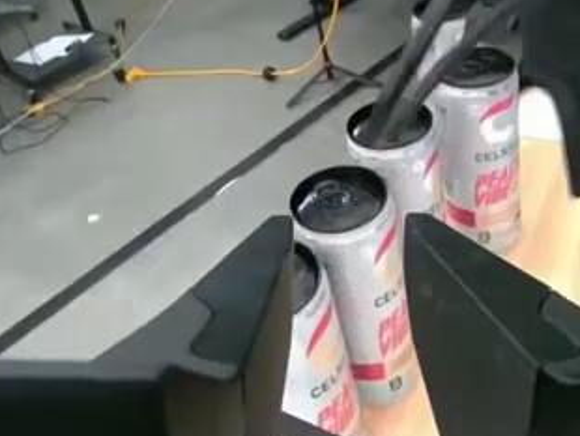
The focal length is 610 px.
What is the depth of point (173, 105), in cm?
274.2
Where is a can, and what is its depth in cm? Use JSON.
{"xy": [405, 158], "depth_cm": 36.3}
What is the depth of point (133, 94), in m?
2.919
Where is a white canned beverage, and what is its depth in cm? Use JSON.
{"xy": [343, 204], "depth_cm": 32.9}
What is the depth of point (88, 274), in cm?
191.3
